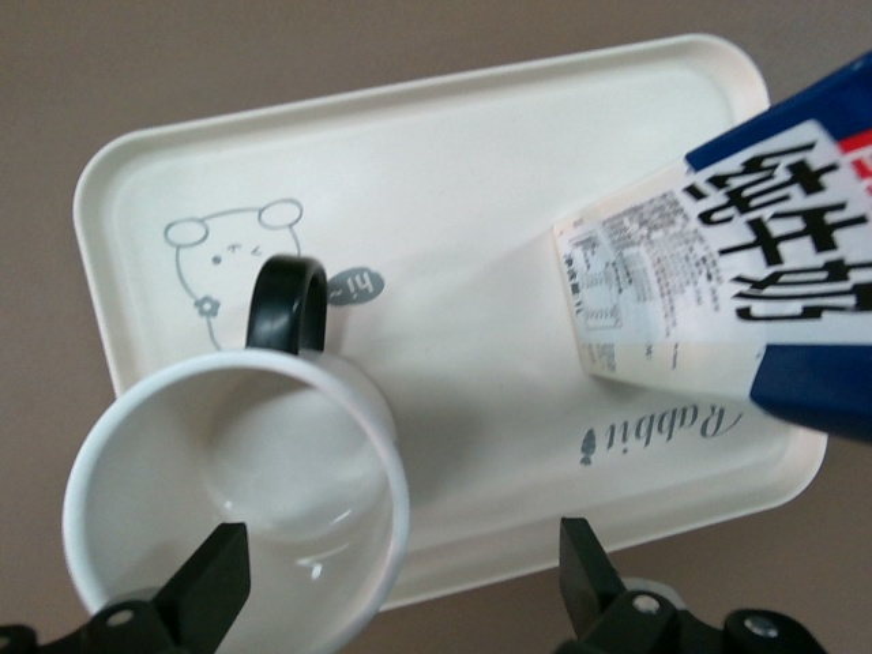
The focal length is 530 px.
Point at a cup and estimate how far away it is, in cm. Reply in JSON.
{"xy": [270, 436], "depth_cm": 23.1}
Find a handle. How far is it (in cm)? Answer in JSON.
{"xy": [289, 299], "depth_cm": 16.2}
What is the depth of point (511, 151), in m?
0.24
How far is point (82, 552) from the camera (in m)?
0.15
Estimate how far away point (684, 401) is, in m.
0.25
